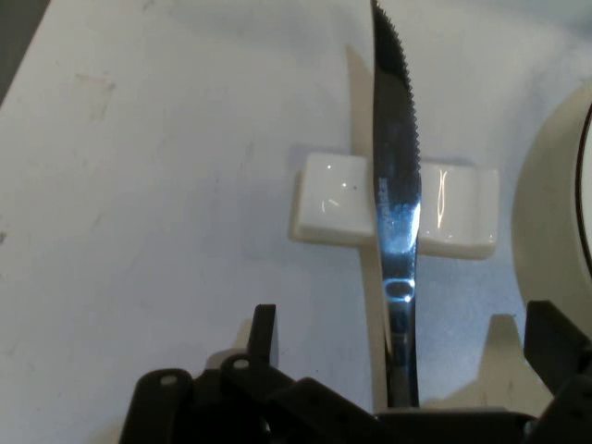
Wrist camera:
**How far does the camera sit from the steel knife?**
Roughly 8.0in

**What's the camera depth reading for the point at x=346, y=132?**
Roughly 9.3in

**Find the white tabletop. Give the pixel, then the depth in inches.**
x=166, y=185, 9.2in

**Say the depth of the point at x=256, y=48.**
Roughly 9.8in

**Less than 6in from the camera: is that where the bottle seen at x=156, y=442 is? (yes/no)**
No bottle in this image

